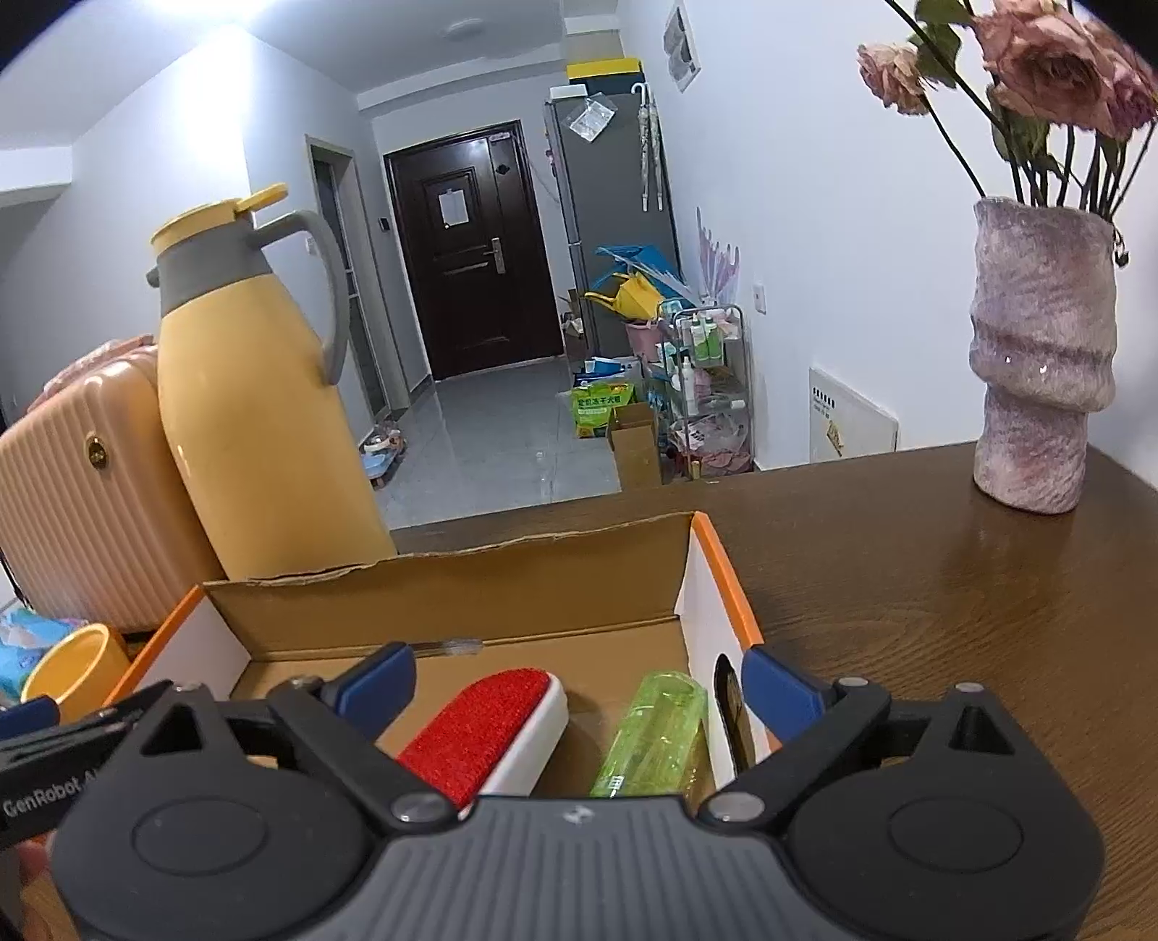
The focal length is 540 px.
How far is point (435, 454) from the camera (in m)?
3.020
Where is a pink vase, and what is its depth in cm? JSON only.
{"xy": [1039, 426], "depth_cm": 29.1}
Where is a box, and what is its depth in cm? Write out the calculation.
Location: (633, 423)
Opposite edges: (611, 449), (657, 443)
Size in the image = √((657 − 611)² + (449 − 443)²) = 46 px
True size ≈ 17.1 cm
Depth = focal length × true size / size in the image = 540 × 17.1 / 46 = 200.7 cm
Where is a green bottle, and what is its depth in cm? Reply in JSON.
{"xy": [653, 749], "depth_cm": 20.2}
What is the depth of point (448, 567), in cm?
29.1
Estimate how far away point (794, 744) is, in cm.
7.0
